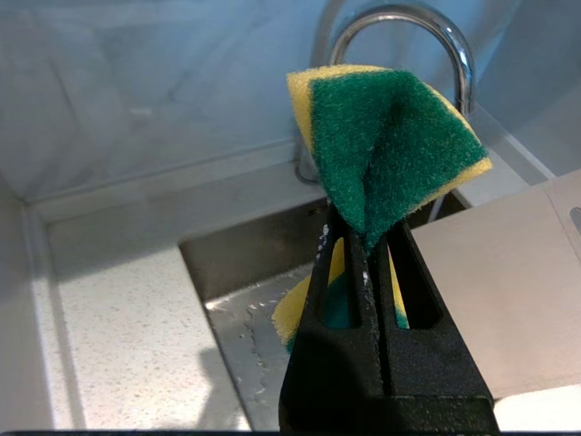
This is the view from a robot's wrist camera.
> What's the camera's distance to the board seen at (x=514, y=284)? In cm, please.
Approximately 41.3 cm.
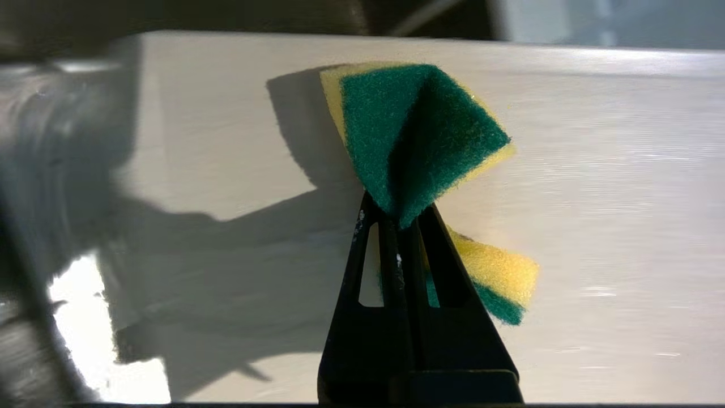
> What's the camera's distance to pixel (x=543, y=16)? In cm, please.
Approximately 42.7 cm.
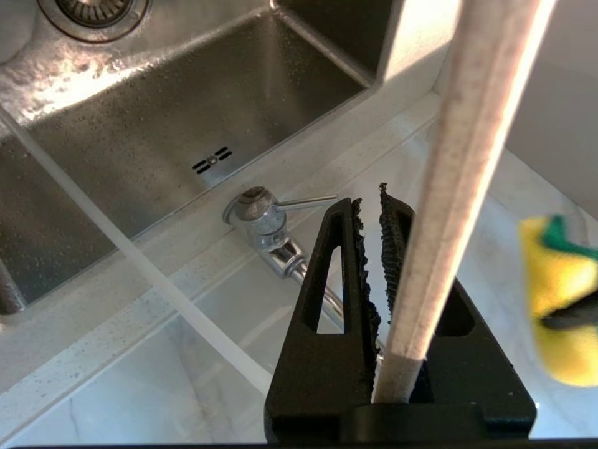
> What's the camera's distance to pixel (x=48, y=54)? In cm, please.
Approximately 46.8 cm.
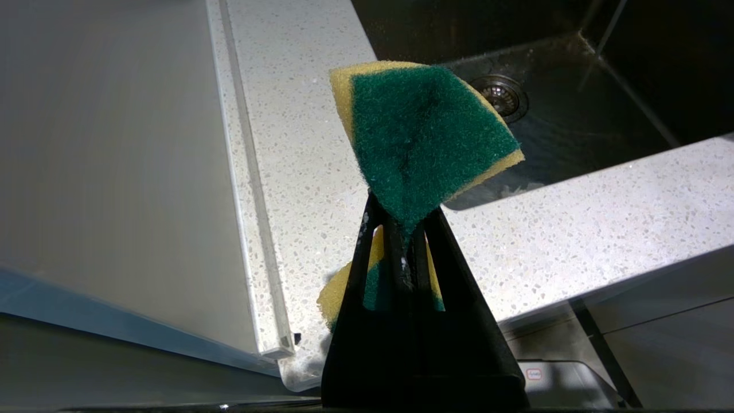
> What's the camera's distance to pixel (x=354, y=186)? In cm, please.
Approximately 31.8 cm.
